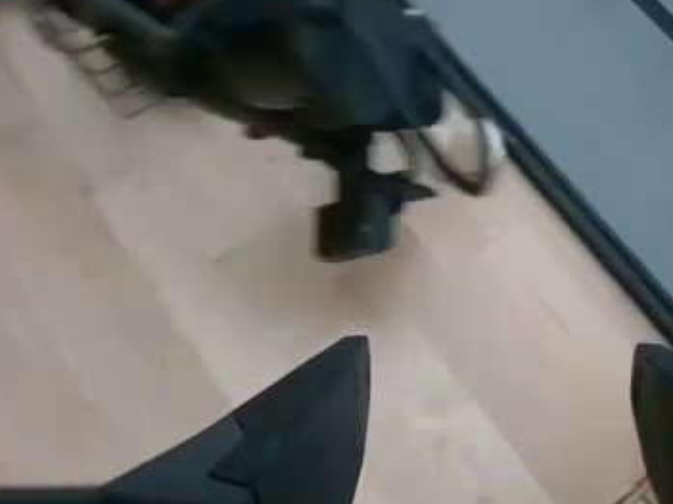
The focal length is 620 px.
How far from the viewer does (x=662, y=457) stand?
85 millimetres

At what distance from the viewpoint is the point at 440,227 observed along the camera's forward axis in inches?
20.17

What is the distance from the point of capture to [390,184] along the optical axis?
38.9 centimetres

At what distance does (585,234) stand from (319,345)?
237 millimetres

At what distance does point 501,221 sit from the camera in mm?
513

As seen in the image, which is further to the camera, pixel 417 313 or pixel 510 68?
pixel 510 68

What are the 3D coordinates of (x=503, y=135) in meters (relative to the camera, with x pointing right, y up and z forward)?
(0.146, 0.102, 0.526)

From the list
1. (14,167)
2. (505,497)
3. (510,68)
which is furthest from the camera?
(510,68)

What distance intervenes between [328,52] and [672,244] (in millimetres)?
1387

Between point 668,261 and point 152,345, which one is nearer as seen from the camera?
point 152,345

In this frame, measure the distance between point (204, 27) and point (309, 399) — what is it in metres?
0.25

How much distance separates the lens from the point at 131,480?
64 millimetres

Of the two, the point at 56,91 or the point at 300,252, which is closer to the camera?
the point at 300,252

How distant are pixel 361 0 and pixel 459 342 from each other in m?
0.28

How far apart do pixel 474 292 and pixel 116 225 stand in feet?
0.94

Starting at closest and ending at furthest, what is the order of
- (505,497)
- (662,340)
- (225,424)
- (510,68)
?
1. (225,424)
2. (505,497)
3. (662,340)
4. (510,68)

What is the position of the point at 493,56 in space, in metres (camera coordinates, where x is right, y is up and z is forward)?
(0.421, 0.524, 1.614)

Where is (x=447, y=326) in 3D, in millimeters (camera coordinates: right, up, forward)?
(88, -59, 481)

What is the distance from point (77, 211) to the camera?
52.4 cm

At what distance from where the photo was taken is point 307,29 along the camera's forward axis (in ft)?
0.89

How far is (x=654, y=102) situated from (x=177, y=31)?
1.59 m

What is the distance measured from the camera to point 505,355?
472 millimetres

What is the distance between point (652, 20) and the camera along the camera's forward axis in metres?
1.66
